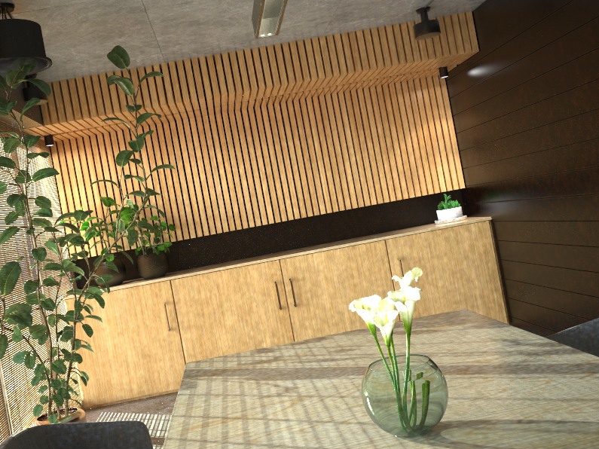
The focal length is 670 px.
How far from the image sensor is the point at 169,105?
22.6 feet

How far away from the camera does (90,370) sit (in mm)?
7269

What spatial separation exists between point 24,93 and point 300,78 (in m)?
2.74

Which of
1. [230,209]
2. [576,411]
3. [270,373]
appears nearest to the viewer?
[576,411]

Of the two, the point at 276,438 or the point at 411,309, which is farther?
the point at 276,438

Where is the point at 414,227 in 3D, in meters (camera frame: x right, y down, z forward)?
(1.41, 0.04, 8.26)

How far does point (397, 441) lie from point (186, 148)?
6.17 metres

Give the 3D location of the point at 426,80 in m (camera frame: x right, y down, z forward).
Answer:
(1.57, -1.79, 8.34)

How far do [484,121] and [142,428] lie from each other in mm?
5361

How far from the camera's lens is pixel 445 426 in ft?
7.65

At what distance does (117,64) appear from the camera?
5277 mm

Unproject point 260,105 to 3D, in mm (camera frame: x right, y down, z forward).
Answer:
(-488, -1486, 8267)

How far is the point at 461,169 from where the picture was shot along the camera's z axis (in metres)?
8.35

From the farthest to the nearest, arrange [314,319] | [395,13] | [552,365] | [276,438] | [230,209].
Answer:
[230,209], [314,319], [395,13], [552,365], [276,438]

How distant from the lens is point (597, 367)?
8.88ft

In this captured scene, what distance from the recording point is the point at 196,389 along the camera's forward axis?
347cm

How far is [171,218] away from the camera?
26.1ft

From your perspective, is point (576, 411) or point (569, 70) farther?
point (569, 70)

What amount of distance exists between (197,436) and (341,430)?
612 millimetres

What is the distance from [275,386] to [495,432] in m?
1.30

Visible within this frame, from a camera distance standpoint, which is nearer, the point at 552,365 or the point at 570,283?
the point at 552,365

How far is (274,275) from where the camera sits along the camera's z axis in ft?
24.6

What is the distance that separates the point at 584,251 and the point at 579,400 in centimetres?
384
